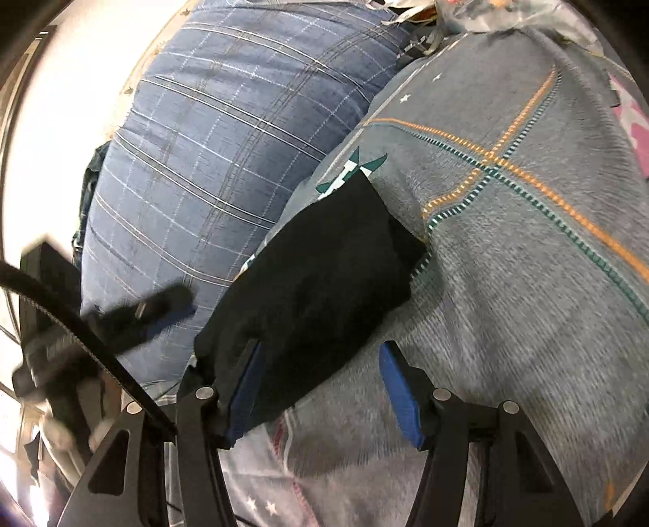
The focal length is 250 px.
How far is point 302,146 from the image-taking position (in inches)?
14.82

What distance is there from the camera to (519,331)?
0.078 meters

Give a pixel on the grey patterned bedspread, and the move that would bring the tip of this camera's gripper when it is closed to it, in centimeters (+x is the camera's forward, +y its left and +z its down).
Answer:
(527, 243), offset (-4.4, -9.5, -5.3)

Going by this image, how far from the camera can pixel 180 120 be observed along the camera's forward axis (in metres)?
0.342

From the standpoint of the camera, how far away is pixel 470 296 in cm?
10.4

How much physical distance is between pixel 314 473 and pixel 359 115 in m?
0.476

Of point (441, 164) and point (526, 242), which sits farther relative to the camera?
point (441, 164)

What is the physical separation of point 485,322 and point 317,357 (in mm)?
106

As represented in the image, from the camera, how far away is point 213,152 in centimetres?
37.1

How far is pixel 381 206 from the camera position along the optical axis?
0.161m

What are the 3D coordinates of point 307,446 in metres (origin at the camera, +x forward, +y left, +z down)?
(0.150, 0.009, 0.120)

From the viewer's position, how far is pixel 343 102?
1.124ft

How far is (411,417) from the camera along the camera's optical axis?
71 millimetres

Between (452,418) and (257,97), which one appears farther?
(257,97)

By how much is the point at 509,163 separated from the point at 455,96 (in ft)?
0.356

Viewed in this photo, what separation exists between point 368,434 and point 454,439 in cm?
7.9

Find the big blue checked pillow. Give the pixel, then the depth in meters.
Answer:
(227,134), 0.357 meters

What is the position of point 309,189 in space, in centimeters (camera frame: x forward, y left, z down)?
(31.5, 1.5, -11.8)

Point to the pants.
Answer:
(321,280)

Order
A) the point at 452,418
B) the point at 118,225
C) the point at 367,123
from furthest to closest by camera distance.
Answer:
the point at 118,225 > the point at 367,123 > the point at 452,418
